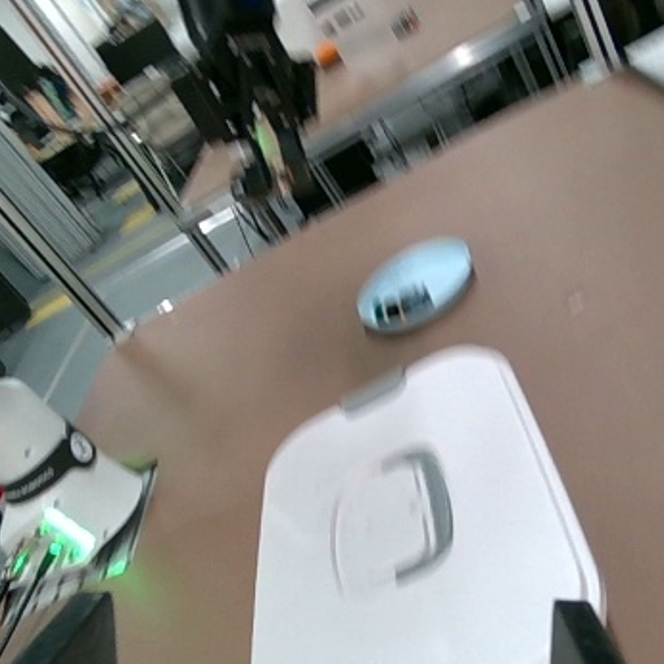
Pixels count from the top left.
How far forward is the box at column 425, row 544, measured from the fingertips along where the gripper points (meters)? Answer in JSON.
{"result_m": 0.324}
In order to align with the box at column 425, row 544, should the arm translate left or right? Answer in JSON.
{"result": "right"}
